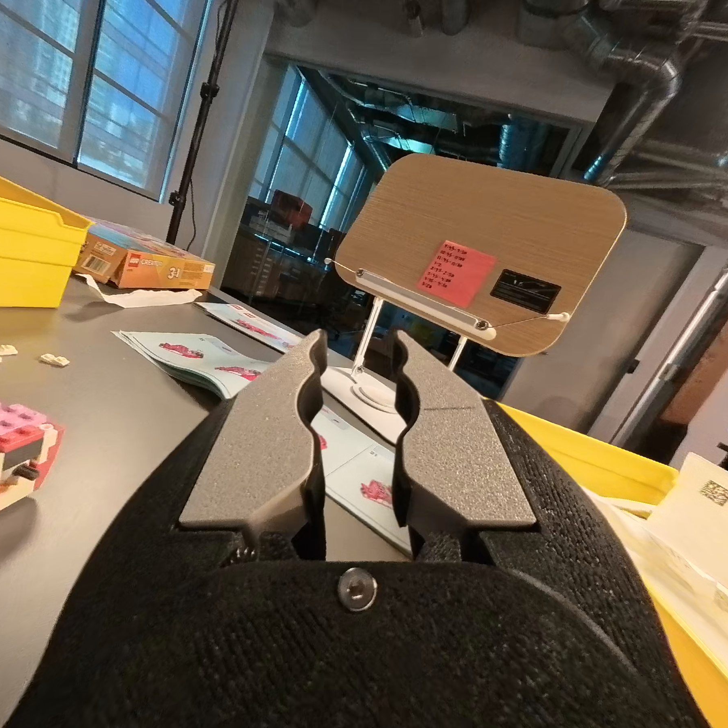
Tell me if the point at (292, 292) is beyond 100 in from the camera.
yep
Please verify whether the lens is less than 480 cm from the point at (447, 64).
yep
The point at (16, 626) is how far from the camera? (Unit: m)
0.116 m
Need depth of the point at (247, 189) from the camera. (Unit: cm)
348.9 cm
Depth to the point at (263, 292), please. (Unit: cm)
415.3 cm
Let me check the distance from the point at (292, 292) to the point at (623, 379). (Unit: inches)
161.5 in
